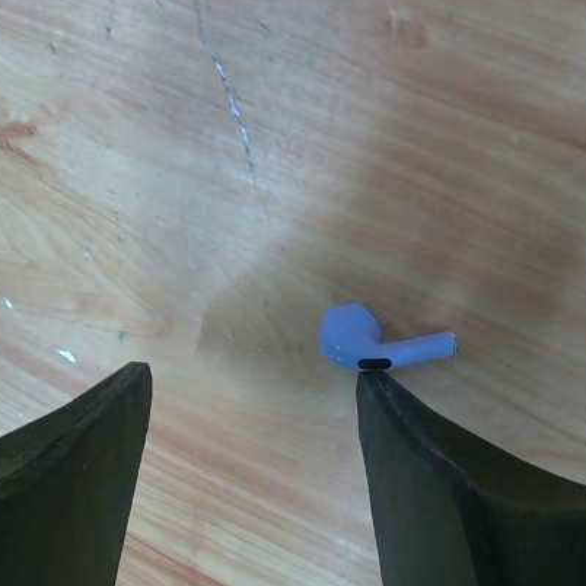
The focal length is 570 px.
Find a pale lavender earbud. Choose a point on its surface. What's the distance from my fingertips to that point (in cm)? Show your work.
Where the fingertips would meet: pixel (252, 380), depth ≈ 14.9 cm
Pale lavender earbud: pixel (350, 331), depth ≈ 14.7 cm
Forward = object depth - fingertip depth = 14.7 - 14.9 = -0.2 cm
Right of the fingertips ≈ 2.5 cm
Down from the fingertips ≈ -1.3 cm
Total distance = sqrt(forward^2 + right^2 + down^2) = sqrt((-0.2)^2 + 2.5^2 + (-1.3)^2) = 2.8 cm
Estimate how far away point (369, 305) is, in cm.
14.4
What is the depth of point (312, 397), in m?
0.162
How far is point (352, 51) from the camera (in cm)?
12.1
